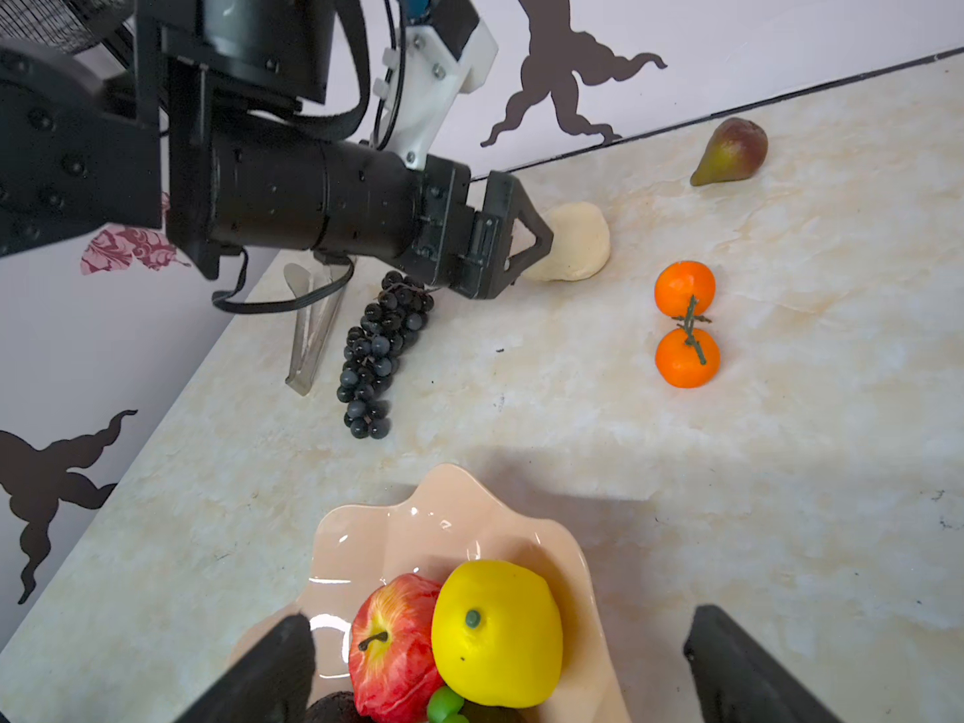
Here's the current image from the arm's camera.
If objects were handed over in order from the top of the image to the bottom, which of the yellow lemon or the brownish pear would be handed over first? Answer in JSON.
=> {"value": "the brownish pear"}
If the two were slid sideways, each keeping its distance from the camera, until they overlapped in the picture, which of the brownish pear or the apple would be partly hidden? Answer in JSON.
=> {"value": "the brownish pear"}
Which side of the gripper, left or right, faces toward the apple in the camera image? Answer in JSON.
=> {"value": "left"}
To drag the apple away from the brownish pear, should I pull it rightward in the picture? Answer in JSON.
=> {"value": "no"}
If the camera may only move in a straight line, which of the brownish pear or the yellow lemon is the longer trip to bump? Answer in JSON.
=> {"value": "the brownish pear"}
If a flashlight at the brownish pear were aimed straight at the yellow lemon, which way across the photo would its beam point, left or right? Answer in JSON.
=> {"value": "left"}
